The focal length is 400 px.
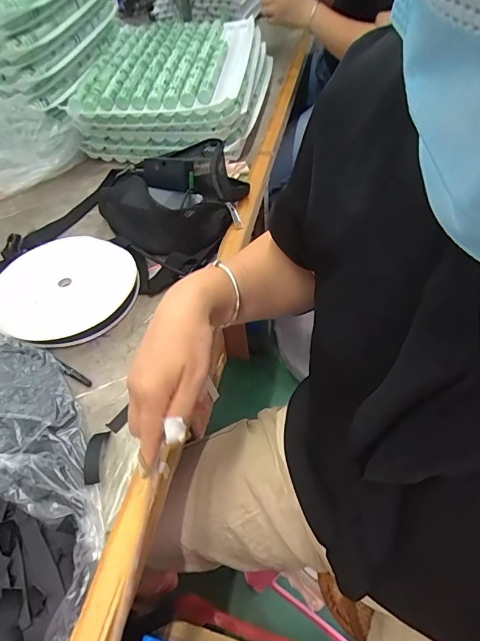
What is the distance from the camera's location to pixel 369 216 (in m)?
0.24

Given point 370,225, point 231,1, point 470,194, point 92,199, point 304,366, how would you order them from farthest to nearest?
point 231,1
point 304,366
point 92,199
point 370,225
point 470,194

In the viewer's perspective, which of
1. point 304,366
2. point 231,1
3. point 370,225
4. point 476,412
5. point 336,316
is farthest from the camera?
point 231,1

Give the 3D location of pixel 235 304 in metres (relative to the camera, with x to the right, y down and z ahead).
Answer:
(-0.004, -0.015, 0.371)

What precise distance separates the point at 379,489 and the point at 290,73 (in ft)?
3.20

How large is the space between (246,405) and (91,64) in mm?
955

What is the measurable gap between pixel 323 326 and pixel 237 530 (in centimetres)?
29.5

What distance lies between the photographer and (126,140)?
755 millimetres

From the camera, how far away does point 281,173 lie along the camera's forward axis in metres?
1.04

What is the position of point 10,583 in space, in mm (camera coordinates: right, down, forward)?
(-195, 224, 336)

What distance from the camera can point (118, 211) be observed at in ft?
2.00

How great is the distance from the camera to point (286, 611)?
85.6cm

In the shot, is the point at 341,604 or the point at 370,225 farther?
the point at 341,604

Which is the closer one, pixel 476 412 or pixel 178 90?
pixel 476 412

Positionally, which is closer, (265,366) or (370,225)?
(370,225)

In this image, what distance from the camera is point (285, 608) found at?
0.86 m

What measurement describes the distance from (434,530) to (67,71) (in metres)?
0.95

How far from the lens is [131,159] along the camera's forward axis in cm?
78.4

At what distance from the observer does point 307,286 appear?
1.365 feet

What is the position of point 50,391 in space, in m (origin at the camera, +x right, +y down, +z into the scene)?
(-0.217, 0.081, 0.453)

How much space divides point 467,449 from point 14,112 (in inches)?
33.76

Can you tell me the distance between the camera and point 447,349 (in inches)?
8.44

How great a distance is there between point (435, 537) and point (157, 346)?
238 millimetres
